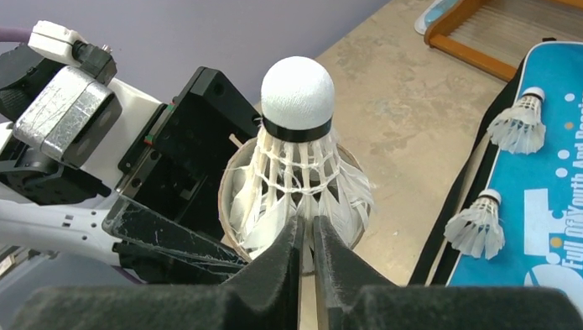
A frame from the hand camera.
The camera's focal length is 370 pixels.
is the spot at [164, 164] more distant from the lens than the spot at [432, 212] nope
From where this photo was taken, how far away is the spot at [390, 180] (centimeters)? 53.5
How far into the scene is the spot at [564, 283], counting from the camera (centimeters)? 36.2
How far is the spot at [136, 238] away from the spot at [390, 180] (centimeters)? 40.0
